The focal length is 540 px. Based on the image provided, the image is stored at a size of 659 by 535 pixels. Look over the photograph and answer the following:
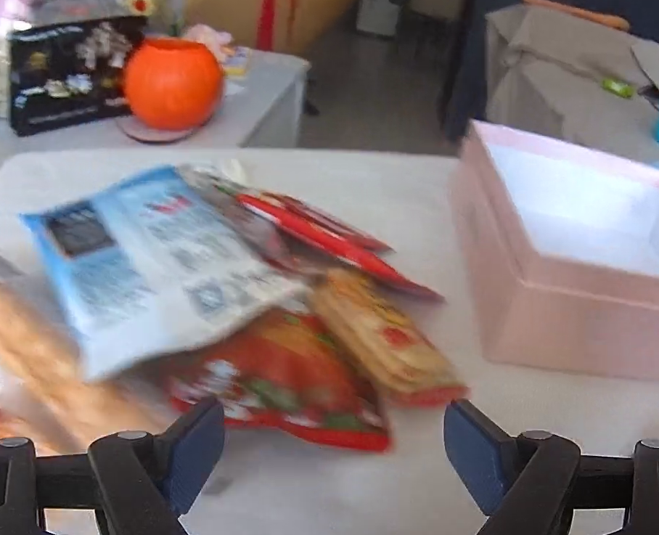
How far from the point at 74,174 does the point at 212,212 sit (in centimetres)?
19.5

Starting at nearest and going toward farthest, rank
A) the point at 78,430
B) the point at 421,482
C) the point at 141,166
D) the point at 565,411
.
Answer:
the point at 78,430, the point at 421,482, the point at 565,411, the point at 141,166

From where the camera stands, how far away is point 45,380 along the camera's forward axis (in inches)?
7.04

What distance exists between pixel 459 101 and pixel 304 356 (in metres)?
2.084

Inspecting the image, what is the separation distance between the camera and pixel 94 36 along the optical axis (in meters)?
0.732

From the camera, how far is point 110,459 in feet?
0.283

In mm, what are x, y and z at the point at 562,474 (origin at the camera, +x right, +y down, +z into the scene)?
(39, 35, 81)

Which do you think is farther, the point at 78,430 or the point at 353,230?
the point at 353,230

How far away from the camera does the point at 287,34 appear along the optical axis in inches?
75.20

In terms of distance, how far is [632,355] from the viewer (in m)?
0.261

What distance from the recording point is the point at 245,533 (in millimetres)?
173

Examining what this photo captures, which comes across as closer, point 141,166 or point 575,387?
point 575,387

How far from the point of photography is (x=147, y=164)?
15.78 inches

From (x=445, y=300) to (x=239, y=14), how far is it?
1.792 metres

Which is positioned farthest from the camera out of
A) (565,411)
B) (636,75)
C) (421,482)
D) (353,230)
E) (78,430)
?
(636,75)

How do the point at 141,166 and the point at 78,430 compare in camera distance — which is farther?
the point at 141,166

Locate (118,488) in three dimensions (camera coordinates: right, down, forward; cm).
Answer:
(-3.4, 3.5, 7.7)

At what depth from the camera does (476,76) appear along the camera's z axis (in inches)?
79.35

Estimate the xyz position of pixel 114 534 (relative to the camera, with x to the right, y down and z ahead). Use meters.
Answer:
(-0.031, 0.038, 0.066)

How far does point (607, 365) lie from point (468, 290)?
0.096 metres

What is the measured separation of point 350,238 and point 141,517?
0.827ft

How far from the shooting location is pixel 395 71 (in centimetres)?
312.1

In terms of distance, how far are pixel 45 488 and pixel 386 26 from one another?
4.369 metres
